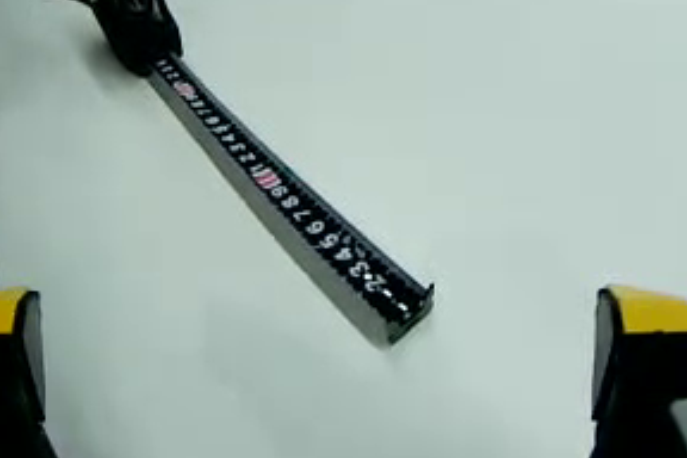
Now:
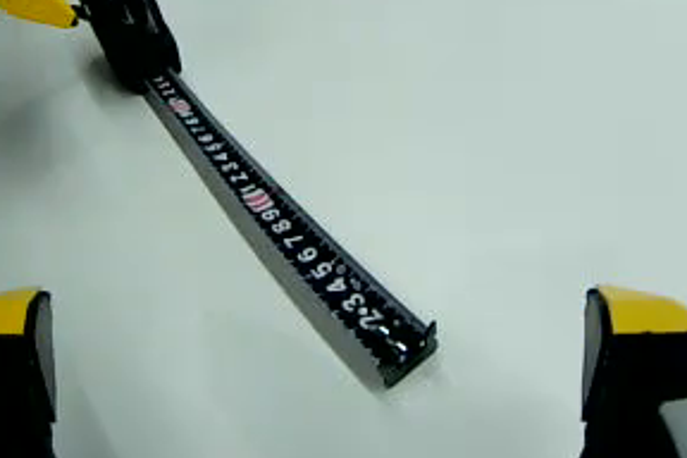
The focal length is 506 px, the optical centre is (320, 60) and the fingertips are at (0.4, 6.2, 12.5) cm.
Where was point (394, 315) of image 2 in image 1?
[396, 280]
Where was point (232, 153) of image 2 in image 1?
[238, 135]
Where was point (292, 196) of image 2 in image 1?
[298, 175]
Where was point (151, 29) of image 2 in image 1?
[156, 16]
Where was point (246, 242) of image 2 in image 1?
[256, 216]
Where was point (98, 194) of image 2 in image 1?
[108, 173]
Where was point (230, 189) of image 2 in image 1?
[239, 168]
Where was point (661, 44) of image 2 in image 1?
[634, 45]
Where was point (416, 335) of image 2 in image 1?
[416, 296]
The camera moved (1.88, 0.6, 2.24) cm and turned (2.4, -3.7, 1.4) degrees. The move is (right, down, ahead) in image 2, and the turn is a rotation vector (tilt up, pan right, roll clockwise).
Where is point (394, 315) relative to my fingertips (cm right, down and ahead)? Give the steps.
Match in image 1: (396, 280)
Lens distortion: large, but it mostly cancels out here
With the camera's turn undone = (396, 280) rotated by (-2.4, 3.7, -1.4) degrees = (437, 306)
Disparity in x = 437 - 394 = 43 px
Pixels from centre = 437 - 320 = 117 px
Depth = (focal length · move right - pixels from centre · move ahead) / disparity = (506 · 1.88 - 117 · 2.24) / 43 = (951.28 - 262.08) / 43 = 689.2 / 43 = 16.0 cm
Right of the camera ≈ 2.6 cm
Down from the camera ≈ 9.0 cm
From the fingertips = (right, down, depth) - fingertips = (2.6, 9.0, 16.0) - (0.4, 6.2, 12.5) = (2.2, 2.8, 3.5) cm
Would the fingertips close on that exact spot? no
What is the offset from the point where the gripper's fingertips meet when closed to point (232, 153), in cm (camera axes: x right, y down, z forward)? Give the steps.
Match in image 1: (238, 135)
Lens distortion: small
With the camera's turn undone = (238, 135) rotated by (-2.4, 3.7, -1.4) degrees = (273, 158)
Disparity in x = 273 - 232 = 41 px
Pixels from centre = 273 - 320 = -47 px
Depth = (focal length · move right - pixels from centre · move ahead) / disparity = (506 · 1.88 - (-47) · 2.24) / 41 = (951.28 - (-105.28)) / 41 = 1056.56 / 41 = 25.8 cm
Right of the camera ≈ -4.6 cm
Down from the camera ≈ 4.9 cm
From the fingertips = (right, down, depth) - fingertips = (-4.6, 4.9, 25.8) - (0.4, 6.2, 12.5) = (-5.0, -1.3, 13.3) cm
Would the fingertips close on that exact spot? no
